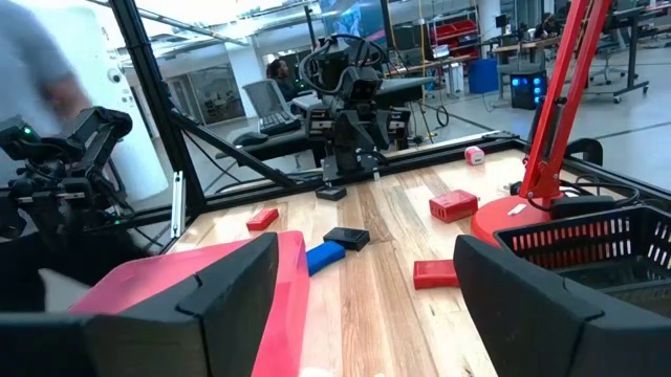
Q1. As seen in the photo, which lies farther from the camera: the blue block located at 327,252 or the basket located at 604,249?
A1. the blue block

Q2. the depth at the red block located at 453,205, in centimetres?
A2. 49.9 cm

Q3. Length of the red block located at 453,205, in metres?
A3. 0.070 m

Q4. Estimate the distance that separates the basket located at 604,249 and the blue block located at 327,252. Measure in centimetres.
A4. 31.3 cm

